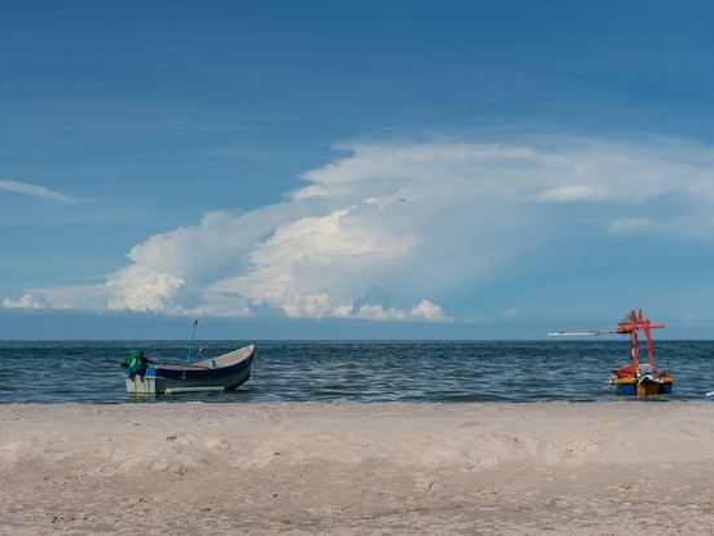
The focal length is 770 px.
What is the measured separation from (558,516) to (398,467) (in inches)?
148

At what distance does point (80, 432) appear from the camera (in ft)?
55.3

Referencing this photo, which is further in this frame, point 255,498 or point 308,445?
point 308,445

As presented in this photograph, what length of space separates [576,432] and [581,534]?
6277 millimetres

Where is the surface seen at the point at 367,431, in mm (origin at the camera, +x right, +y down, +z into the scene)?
(224, 3592, 16897)

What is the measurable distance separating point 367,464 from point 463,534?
4.35 metres

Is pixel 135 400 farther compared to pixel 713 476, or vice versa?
pixel 135 400

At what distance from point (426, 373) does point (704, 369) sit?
28703 millimetres

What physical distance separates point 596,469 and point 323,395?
2531cm

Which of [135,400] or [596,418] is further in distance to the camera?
[135,400]

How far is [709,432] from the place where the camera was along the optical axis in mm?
16679

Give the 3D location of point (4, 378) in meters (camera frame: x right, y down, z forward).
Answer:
(-23.99, 7.56, 51.89)

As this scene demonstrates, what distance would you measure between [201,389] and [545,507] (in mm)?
32515

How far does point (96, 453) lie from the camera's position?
15199 mm

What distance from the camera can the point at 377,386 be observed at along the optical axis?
46.4 meters

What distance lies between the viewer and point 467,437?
52.5 ft

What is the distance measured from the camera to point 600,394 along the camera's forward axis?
4031cm

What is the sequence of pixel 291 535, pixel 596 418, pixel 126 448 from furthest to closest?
pixel 596 418
pixel 126 448
pixel 291 535

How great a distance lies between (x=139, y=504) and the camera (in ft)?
40.5

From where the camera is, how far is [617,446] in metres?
15.5

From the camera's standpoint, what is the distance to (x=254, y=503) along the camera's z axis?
1246cm

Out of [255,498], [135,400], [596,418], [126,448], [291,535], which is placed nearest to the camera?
[291,535]

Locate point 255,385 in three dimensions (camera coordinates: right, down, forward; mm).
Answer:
(-6462, 7491, 48946)
